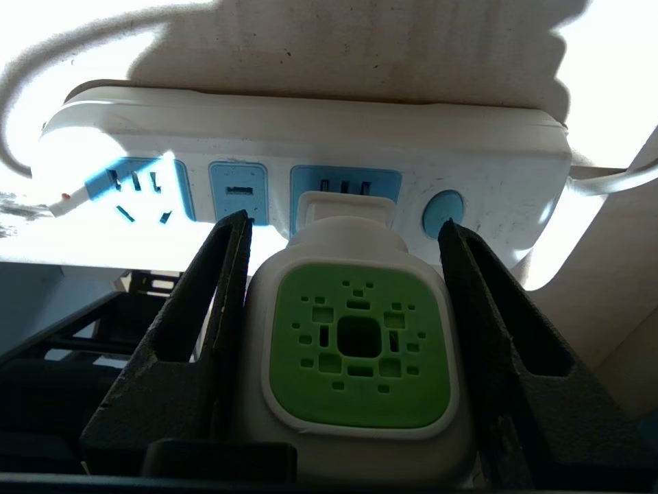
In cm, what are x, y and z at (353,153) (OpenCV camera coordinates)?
(0.7, -2.9, 13.7)

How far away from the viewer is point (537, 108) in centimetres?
15.1

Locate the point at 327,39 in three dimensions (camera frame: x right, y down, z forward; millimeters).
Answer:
(-1, -63, 134)

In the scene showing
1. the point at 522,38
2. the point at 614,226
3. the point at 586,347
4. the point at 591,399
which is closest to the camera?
the point at 591,399

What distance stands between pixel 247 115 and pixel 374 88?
43mm

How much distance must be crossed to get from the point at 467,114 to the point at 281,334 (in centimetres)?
10.1

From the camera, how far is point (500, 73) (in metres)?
0.141

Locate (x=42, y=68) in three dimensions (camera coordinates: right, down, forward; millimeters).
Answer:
(-94, -59, 139)

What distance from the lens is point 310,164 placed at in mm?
139

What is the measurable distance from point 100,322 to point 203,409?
71.7 cm

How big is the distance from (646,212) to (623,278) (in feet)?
0.848

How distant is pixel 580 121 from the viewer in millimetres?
153

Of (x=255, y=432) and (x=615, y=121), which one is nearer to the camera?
(x=255, y=432)

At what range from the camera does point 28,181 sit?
0.565 ft

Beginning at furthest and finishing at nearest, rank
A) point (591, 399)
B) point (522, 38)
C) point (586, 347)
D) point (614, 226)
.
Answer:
1. point (586, 347)
2. point (614, 226)
3. point (522, 38)
4. point (591, 399)

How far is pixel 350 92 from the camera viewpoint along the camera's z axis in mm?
147

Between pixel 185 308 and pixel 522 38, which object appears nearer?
pixel 185 308

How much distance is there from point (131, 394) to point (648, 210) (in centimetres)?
140.7

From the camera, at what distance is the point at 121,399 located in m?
0.064

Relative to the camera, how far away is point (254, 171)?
140 millimetres

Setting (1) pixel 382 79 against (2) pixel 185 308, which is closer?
(2) pixel 185 308

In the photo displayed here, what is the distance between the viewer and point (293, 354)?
0.261 feet

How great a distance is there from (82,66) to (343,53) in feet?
0.277
